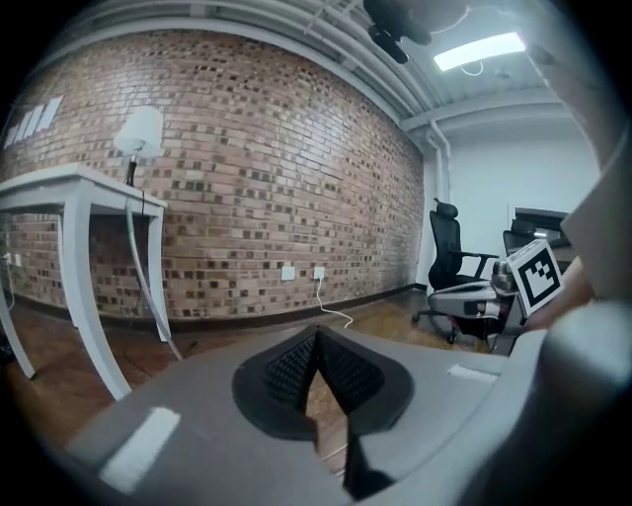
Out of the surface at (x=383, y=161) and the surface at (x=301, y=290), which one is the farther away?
surface at (x=383, y=161)
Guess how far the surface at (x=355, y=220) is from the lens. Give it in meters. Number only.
1.281
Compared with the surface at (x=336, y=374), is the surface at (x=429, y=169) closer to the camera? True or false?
false
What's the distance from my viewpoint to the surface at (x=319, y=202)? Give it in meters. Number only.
1.061
